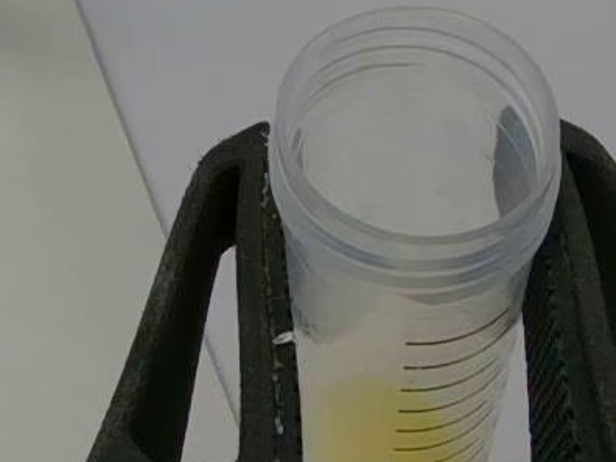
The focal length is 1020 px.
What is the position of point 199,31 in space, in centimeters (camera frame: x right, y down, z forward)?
(-5.1, -9.4, 47.3)

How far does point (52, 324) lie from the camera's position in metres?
0.444

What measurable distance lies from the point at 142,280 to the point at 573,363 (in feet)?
1.335

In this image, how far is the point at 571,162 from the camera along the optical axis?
0.119m

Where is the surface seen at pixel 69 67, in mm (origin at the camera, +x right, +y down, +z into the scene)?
(-122, -84, 516)

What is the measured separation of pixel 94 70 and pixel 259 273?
439mm

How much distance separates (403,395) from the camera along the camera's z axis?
0.126 metres

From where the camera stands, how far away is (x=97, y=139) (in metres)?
0.507

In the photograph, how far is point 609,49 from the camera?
0.338 m

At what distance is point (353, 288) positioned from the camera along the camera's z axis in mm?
111

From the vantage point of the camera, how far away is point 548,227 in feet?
0.364

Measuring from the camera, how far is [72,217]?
47.6cm

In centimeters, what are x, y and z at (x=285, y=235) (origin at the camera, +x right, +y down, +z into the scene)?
(-0.3, 0.0, 11.4)

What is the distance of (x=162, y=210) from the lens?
50.7 centimetres
